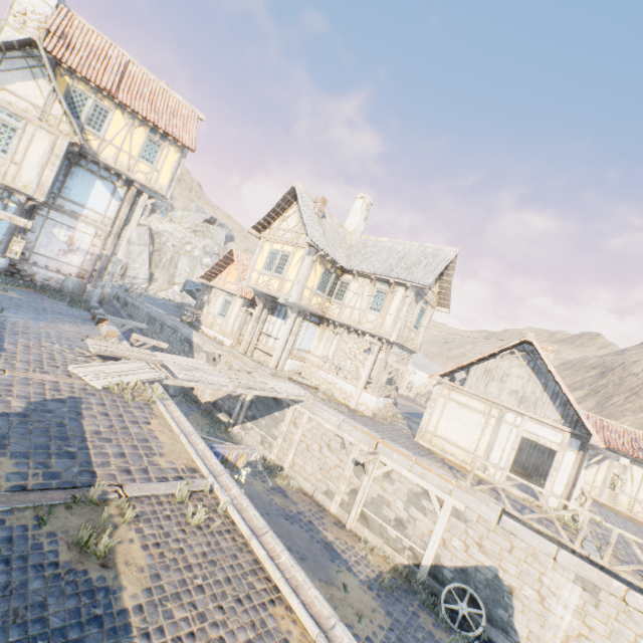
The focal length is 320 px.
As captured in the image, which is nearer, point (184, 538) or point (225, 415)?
point (184, 538)

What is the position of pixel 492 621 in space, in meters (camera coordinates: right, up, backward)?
(4.92, -8.62, -9.24)

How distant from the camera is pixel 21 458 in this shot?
14.5 feet

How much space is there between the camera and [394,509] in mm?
11398

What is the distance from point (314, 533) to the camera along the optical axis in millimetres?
10812

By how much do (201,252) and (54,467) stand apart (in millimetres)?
51678

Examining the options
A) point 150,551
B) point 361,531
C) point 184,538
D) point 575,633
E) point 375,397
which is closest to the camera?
point 150,551

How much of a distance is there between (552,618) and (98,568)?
11.3 metres

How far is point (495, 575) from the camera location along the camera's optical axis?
945 centimetres

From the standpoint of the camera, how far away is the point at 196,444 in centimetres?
662

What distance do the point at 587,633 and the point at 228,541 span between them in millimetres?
10163

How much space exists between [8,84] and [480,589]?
2523 cm

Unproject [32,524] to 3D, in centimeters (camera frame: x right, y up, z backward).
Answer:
(-319, -225, -355)

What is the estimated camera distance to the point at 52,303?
13.9 metres

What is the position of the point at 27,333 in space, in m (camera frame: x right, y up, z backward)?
(-8.44, -0.33, -9.23)

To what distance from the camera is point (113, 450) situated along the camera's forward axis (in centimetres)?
538

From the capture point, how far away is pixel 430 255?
1775 centimetres

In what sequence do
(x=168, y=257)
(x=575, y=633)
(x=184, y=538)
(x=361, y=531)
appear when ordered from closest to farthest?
(x=184, y=538)
(x=575, y=633)
(x=361, y=531)
(x=168, y=257)

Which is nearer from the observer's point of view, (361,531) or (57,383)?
(57,383)

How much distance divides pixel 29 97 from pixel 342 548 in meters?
21.7

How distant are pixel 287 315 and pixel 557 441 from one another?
1390 cm

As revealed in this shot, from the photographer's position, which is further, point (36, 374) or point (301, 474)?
point (301, 474)

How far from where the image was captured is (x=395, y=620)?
853 centimetres
